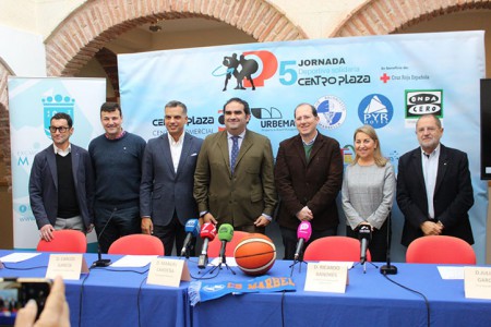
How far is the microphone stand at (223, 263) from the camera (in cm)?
251.0
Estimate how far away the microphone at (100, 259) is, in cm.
264.8
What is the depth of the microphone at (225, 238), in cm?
245.1
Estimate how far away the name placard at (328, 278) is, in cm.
210.4
